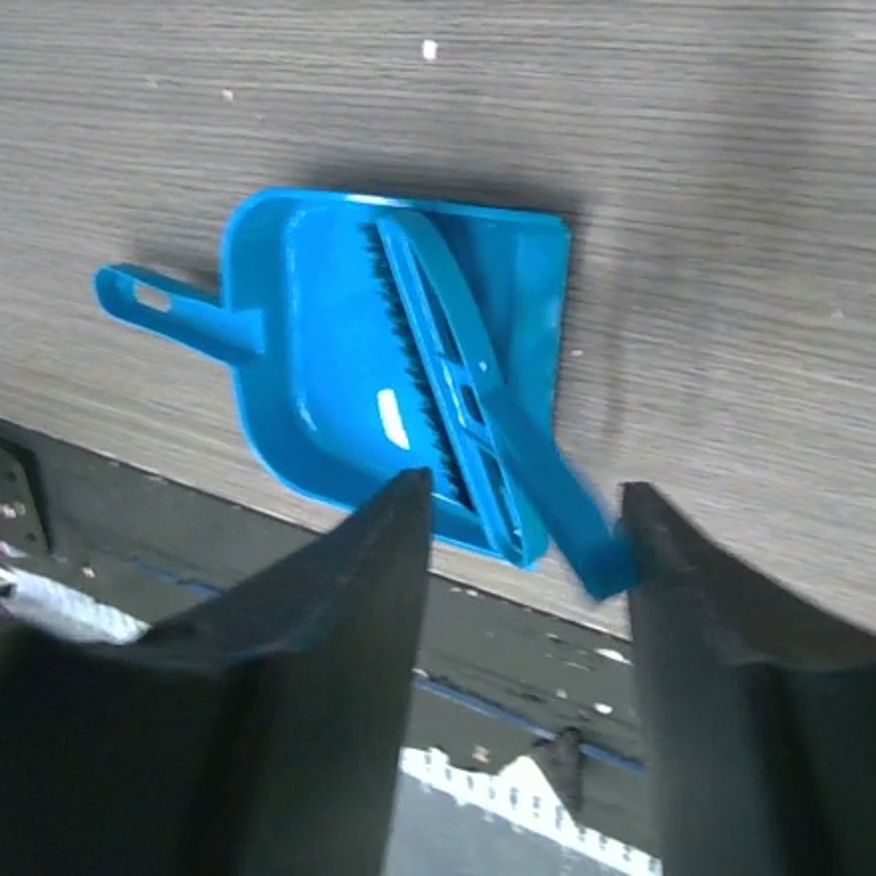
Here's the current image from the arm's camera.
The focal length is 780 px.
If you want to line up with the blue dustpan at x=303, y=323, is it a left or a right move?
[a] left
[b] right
a
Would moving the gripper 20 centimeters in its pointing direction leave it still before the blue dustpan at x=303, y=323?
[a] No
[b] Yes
a
